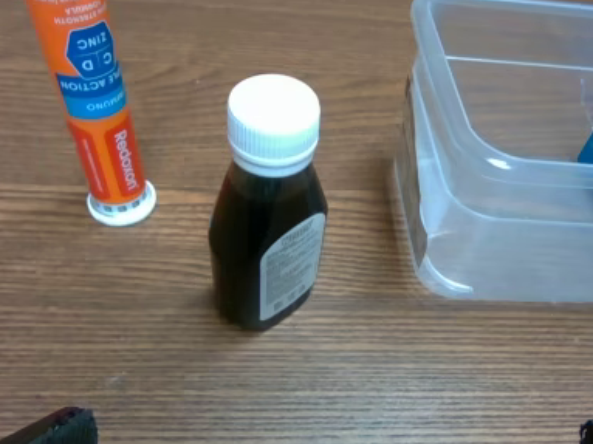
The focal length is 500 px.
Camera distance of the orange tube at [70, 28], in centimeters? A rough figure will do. About 18 cm.
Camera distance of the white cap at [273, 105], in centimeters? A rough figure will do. About 16 cm.
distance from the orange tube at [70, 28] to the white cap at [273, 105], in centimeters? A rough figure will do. About 9 cm.
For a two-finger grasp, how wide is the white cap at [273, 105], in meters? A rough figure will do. About 0.03 m.
